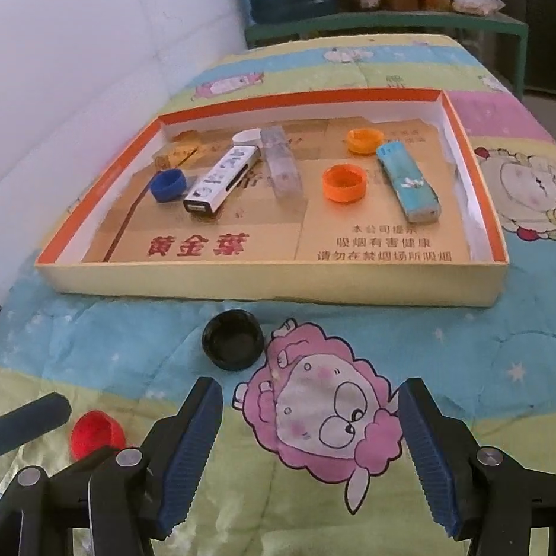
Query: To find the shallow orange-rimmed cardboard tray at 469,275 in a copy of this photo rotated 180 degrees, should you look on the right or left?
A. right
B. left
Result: B
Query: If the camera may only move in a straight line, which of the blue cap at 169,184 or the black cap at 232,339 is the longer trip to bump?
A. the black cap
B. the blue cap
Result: B
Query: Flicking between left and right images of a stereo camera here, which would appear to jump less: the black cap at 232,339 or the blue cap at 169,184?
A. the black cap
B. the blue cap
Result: B
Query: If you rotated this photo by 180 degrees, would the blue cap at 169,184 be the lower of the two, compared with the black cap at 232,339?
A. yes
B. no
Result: A
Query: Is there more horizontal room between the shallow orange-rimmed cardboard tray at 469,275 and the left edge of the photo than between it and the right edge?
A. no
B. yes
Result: B
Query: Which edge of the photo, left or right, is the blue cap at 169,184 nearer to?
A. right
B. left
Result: B
